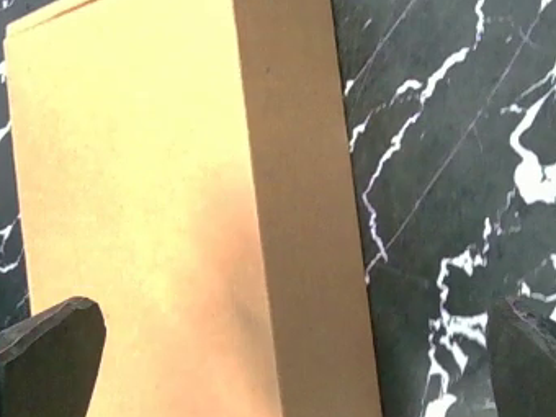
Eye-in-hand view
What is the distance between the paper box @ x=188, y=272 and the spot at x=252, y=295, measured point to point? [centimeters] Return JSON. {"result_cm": 2.1}
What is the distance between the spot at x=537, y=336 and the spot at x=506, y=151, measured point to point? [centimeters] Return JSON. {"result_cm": 8.6}
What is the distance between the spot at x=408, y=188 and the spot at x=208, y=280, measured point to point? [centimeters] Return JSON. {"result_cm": 6.5}
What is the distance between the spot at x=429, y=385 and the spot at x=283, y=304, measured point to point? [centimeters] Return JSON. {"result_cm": 5.6}
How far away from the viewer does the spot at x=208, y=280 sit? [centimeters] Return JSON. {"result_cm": 18.3}
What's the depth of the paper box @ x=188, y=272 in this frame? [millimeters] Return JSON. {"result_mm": 186}
